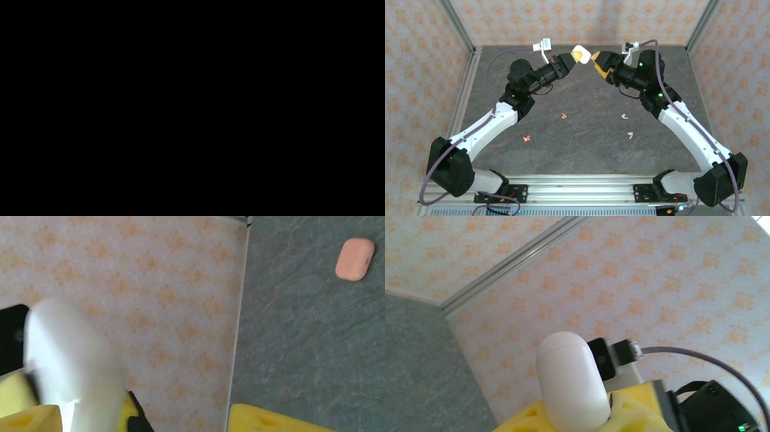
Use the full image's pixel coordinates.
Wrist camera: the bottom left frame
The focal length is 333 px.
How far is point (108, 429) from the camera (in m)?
0.113
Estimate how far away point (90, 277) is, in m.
0.765
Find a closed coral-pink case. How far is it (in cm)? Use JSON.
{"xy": [354, 258], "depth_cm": 45.8}
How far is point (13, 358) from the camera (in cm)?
21.0
